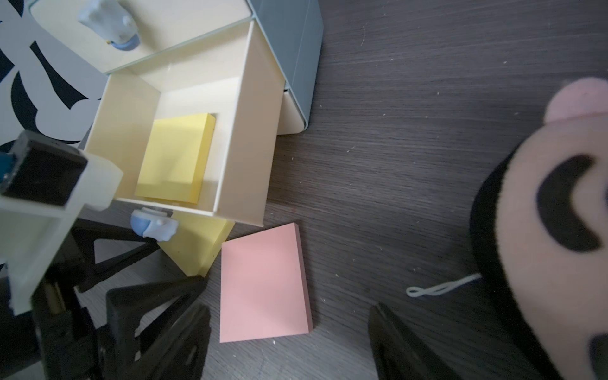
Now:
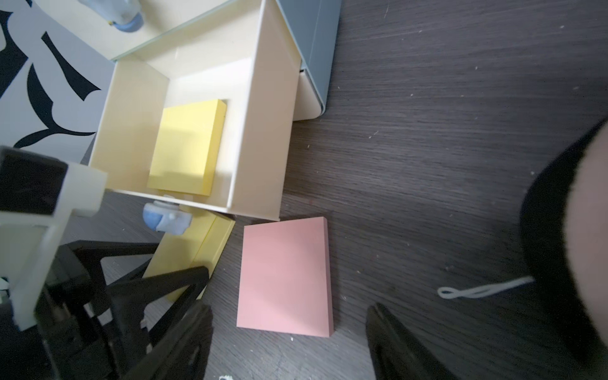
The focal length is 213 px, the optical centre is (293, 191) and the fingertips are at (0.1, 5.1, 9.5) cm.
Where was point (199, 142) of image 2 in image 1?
[188, 153]
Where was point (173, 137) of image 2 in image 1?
[163, 148]
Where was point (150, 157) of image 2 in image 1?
[139, 166]
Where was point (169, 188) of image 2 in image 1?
[156, 196]
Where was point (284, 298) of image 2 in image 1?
[266, 302]
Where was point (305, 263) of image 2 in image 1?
[286, 268]
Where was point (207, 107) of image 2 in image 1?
[197, 120]
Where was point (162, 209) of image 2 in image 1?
[150, 215]
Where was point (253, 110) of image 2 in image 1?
[239, 124]
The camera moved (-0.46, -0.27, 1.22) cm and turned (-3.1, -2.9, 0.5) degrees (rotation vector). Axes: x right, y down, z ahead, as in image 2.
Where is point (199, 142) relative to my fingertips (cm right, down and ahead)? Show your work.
In image 1: (188, 153)
Lens distortion: small
Without the rotation = (188, 153) rotated by (3.1, 2.9, -0.5) degrees = (200, 143)
Shift in x = 200 − 199 = 1 px, too small to triangulate
Depth by eye ≈ 17.5 cm
Right of the camera ≈ -7.7 cm
Down from the camera ≈ -3.7 cm
From the fingertips = (right, down, depth) − fingertips = (-7.7, -3.7, 17.5) − (0.1, 5.1, 9.5) = (-7.8, -8.8, 8.0) cm
Between the fingers? no
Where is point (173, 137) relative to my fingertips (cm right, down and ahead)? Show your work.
In image 1: (163, 148)
Lens distortion: small
Without the rotation = (163, 148) rotated by (3.1, 2.9, -0.5) degrees = (176, 138)
Shift in x = 176 − 173 = 3 px, too small to triangulate
Depth by eye ≈ 19.2 cm
Right of the camera ≈ -10.8 cm
Down from the camera ≈ -4.5 cm
From the fingertips = (right, down, depth) − fingertips = (-10.8, -4.5, 19.2) − (0.1, 5.1, 9.5) = (-10.9, -9.6, 9.7) cm
Between the fingers? no
